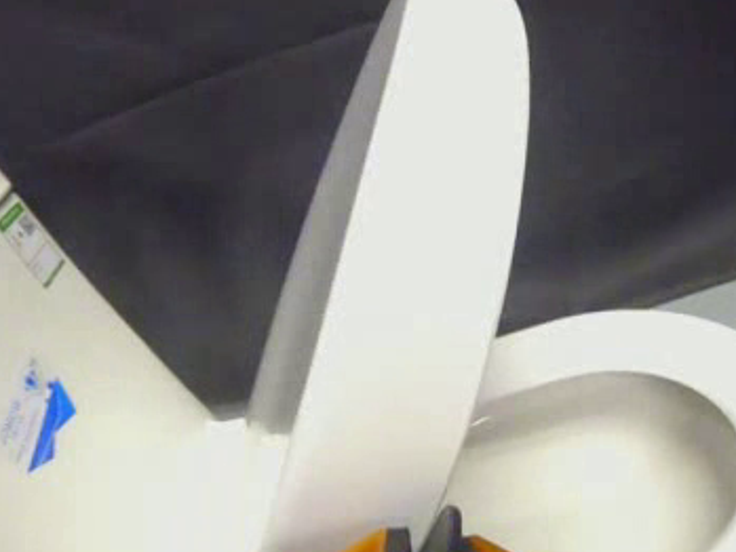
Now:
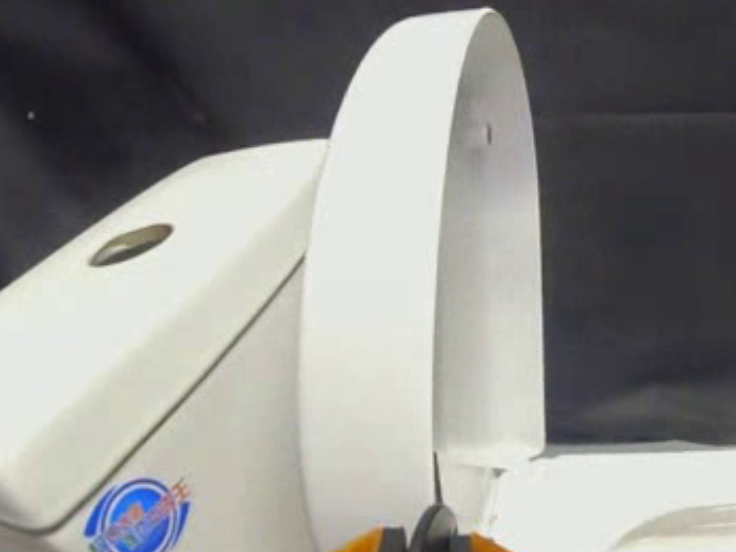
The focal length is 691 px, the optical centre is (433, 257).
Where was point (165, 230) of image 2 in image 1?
out of view
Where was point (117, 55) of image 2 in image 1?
out of view
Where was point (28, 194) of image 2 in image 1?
out of view
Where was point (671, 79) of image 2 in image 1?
out of view
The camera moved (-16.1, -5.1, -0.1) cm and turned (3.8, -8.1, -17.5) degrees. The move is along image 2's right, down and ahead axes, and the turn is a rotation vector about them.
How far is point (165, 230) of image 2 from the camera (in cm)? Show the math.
In image 1: out of view, so can't triangulate
Depth by eye ~ 34.9 cm
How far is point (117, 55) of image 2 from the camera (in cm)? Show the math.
In image 1: out of view, so can't triangulate
Depth by eye ~ 84.1 cm
